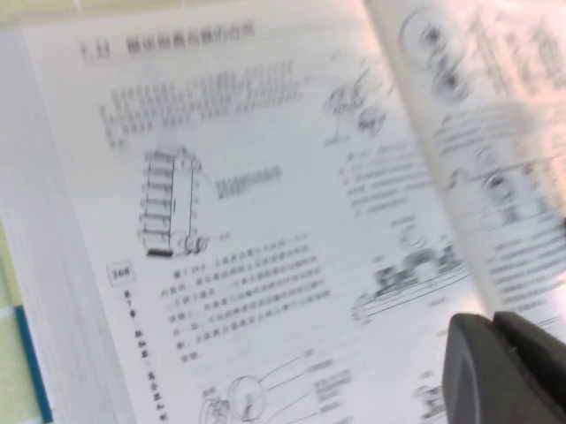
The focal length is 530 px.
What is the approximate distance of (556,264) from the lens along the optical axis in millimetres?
295

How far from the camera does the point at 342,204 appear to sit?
0.255m

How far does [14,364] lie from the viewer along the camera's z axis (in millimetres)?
191

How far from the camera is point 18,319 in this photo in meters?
0.195

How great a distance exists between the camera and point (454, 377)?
10.8cm

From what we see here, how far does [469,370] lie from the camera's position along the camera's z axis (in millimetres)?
94

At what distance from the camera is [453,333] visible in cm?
10.9

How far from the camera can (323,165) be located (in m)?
0.258

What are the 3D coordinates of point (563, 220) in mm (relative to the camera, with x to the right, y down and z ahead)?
(162, 0, 307)

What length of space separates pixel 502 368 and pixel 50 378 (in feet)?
0.527

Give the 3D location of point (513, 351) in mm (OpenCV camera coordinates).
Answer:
(40, 23, 93)

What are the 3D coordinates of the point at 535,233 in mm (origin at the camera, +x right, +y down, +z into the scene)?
(141, 8, 296)

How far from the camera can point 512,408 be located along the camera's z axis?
76mm
